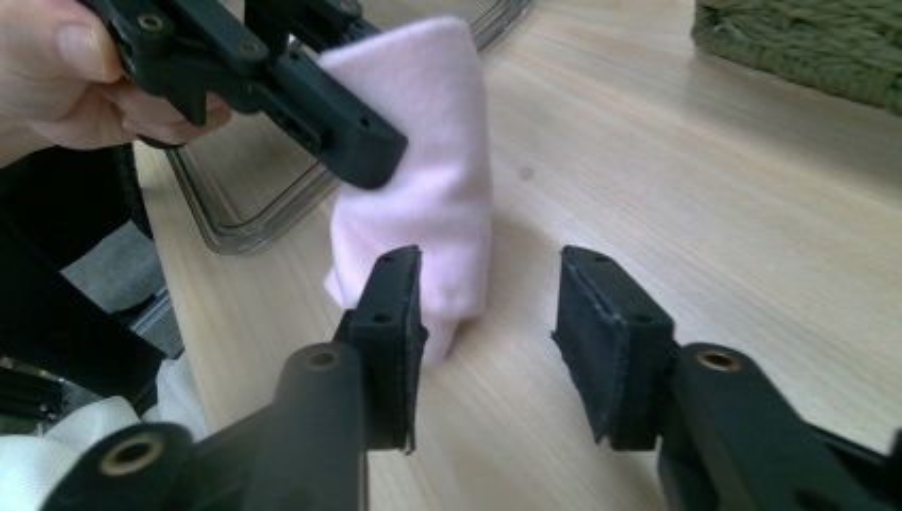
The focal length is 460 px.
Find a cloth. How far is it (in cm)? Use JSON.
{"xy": [411, 69], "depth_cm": 11.7}
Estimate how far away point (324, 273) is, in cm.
18.6
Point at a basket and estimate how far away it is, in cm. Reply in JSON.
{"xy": [824, 43], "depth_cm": 13.1}
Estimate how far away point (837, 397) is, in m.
0.104
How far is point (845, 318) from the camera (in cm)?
11.1
